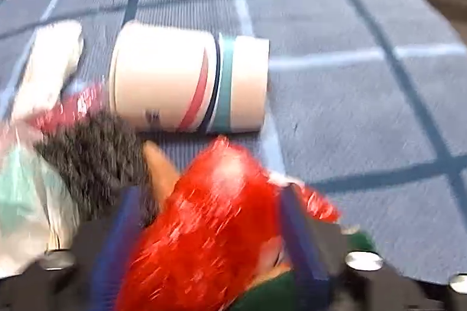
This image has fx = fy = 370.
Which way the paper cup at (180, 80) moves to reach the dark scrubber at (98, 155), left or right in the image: left.
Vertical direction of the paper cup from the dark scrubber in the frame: up
